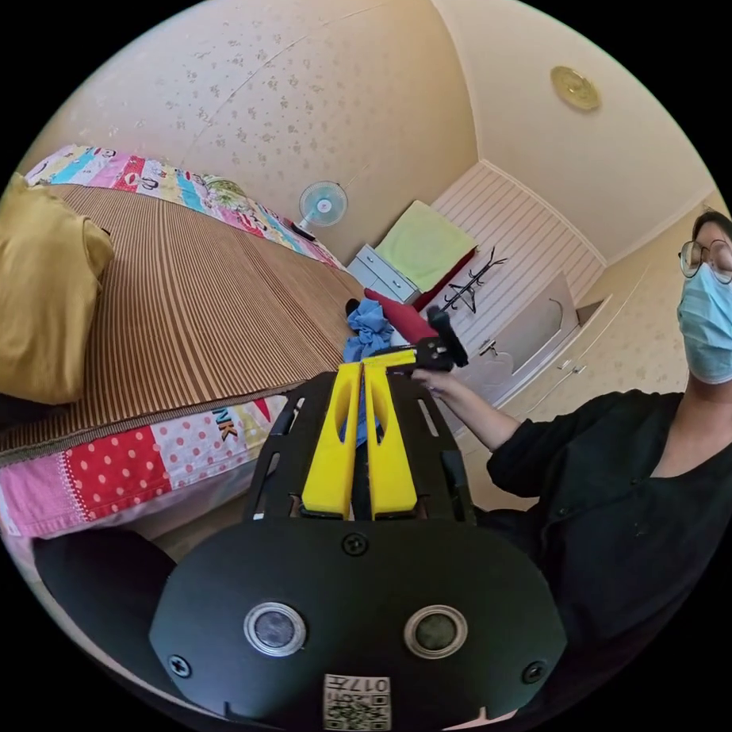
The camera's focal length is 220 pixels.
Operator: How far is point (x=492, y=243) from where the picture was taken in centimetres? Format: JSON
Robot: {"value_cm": 273.5}
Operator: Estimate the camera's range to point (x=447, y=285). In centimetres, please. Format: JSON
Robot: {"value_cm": 306.0}
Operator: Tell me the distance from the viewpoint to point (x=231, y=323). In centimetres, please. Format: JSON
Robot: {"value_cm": 50.0}
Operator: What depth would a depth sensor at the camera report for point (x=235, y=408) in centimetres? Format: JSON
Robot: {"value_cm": 36.8}
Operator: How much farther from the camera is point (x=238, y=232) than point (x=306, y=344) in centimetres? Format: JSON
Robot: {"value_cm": 25.7}
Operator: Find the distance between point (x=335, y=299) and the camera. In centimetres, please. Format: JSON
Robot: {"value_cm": 118.2}
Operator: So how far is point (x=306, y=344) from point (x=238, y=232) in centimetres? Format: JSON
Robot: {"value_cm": 83.1}
